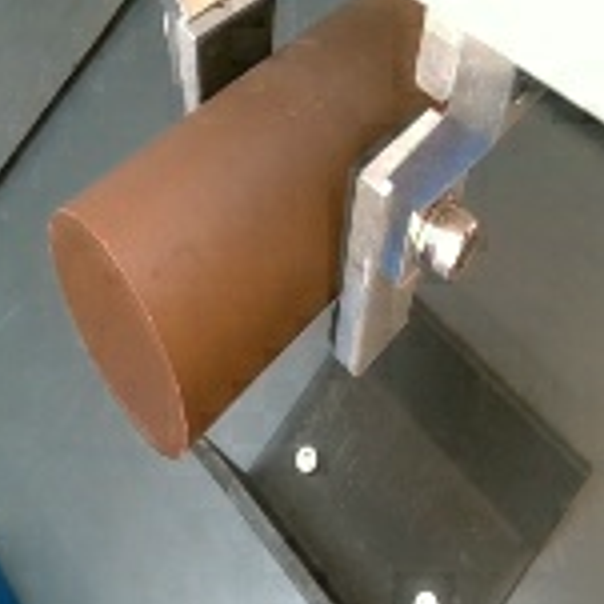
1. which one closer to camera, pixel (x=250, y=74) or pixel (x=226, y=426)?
pixel (x=250, y=74)
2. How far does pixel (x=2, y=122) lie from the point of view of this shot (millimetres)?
420 millimeters
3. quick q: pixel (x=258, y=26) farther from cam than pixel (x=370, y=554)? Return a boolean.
false
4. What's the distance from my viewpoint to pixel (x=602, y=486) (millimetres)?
282 millimeters
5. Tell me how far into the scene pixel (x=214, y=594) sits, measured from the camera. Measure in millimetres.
307 millimeters
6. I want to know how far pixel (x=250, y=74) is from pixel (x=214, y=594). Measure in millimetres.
227 millimeters
